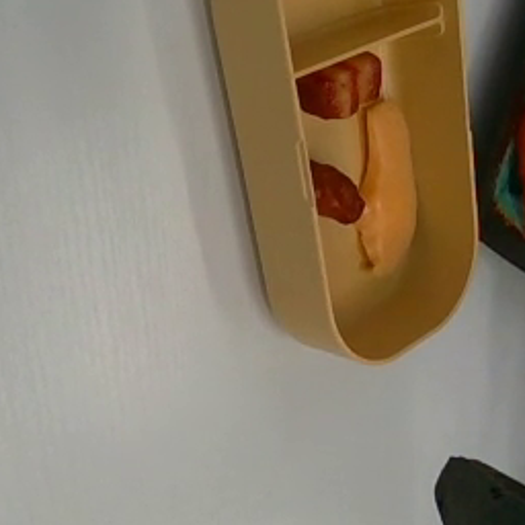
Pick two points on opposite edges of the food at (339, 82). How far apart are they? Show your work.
Real size: about 2.1 cm
Endpoints: (332, 64), (352, 113)
Size in pixels = sqrt((352 - 332)^2 + (113 - 64)^2) = 53 px
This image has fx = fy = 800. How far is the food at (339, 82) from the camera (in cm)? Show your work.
Distance from the camera = focal length * real size / size in pixels = 800 * 2.1 / 53 = 31.7 cm
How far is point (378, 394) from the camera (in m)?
0.420
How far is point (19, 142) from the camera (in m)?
0.263
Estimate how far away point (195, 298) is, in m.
0.326
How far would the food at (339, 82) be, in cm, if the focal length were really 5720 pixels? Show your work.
Distance from the camera = focal length * real size / size in pixels = 5720 * 2.1 / 53 = 226.6 cm
